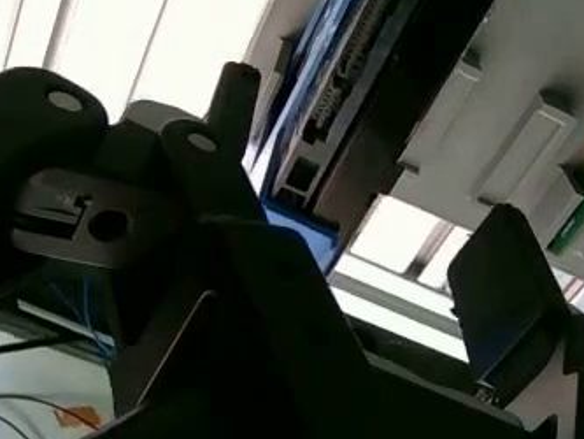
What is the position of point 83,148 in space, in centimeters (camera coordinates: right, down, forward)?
(-3.0, -1.0, 10.1)

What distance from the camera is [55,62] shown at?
0.315 metres

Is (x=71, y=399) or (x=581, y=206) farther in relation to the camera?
(x=71, y=399)

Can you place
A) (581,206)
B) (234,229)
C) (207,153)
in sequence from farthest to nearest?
(581,206), (207,153), (234,229)

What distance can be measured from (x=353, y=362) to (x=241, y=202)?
35 mm

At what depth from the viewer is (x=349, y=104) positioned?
0.148 metres

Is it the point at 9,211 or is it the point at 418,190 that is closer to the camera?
the point at 9,211

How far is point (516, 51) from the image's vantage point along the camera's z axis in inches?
11.22

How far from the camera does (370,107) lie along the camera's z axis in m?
0.147

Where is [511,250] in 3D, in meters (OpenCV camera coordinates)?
(0.044, 0.006, 0.136)

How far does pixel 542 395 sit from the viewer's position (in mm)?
109

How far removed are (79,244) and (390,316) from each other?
29.3 cm

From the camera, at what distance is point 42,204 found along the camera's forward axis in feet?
0.310

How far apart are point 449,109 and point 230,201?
0.210 meters

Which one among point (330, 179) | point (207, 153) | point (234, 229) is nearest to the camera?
point (234, 229)

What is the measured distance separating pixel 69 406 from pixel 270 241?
57.56 inches

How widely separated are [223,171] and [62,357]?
4.412 ft

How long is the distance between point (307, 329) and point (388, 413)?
1.3 centimetres

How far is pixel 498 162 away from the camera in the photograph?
307 mm

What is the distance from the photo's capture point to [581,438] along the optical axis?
0.084m

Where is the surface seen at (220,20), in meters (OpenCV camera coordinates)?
(-0.030, -0.085, 0.297)

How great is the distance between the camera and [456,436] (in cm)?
8.2

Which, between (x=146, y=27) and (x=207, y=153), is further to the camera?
(x=146, y=27)
